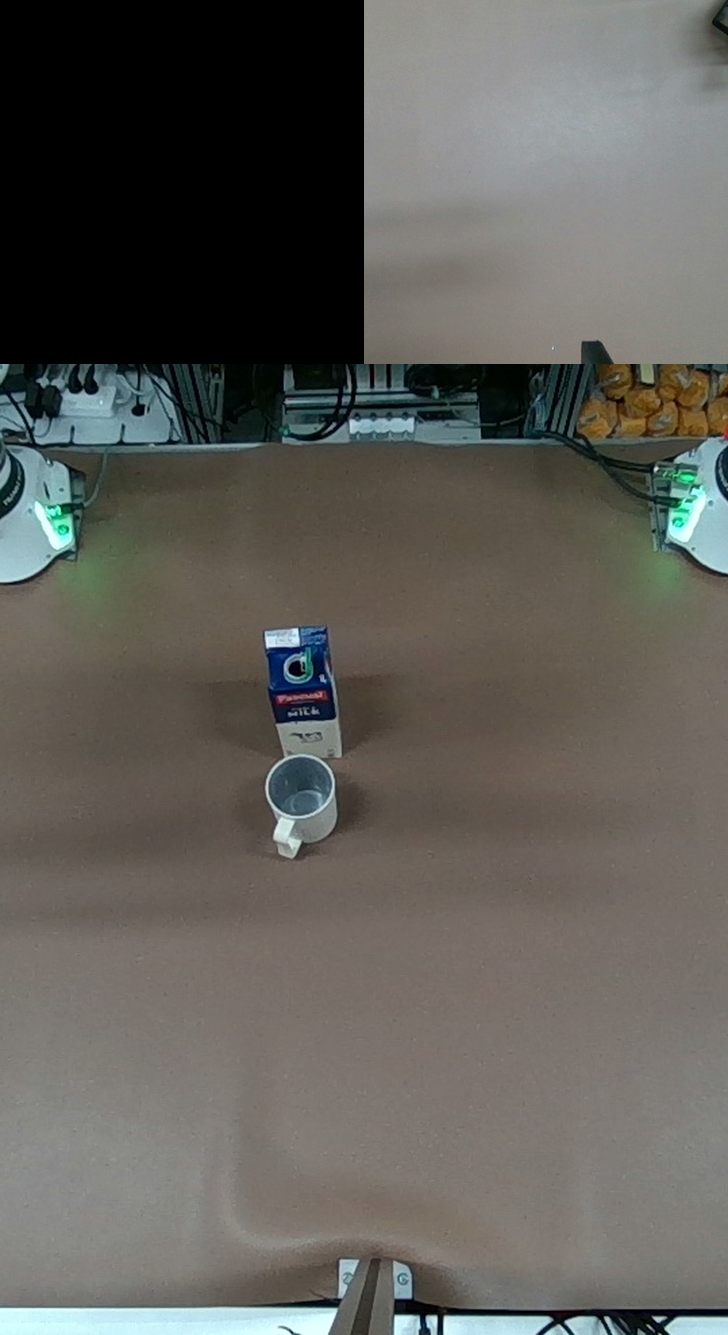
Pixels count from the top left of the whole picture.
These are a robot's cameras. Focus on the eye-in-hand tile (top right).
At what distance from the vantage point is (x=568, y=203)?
0.612 metres

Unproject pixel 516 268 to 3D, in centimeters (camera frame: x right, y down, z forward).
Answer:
(-4.7, 13.4, 61.0)

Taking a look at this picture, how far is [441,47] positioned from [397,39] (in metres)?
0.067

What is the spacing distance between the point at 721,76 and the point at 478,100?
0.358 metres

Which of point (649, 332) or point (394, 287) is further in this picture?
point (649, 332)

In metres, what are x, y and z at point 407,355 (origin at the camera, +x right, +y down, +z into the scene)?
(-0.222, 0.279, 0.600)

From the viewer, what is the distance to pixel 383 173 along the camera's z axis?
0.581m

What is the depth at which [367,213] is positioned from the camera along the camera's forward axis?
582 mm

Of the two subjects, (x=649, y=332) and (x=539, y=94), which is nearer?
(x=539, y=94)

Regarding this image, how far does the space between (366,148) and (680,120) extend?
47.2 centimetres

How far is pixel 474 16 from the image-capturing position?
58.2 centimetres

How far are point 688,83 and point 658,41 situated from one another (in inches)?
2.97

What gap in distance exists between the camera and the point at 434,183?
59.0 cm

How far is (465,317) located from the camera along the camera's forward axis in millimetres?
606

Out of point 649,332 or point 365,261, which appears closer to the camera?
point 365,261

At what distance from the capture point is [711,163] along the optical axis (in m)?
0.631

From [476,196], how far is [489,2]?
28.4 cm

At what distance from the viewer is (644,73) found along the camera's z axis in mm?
613

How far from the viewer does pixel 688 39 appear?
0.616 meters

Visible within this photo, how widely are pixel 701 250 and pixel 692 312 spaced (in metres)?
0.099

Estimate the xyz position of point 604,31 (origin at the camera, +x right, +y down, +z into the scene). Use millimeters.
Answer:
(82, -218, 603)
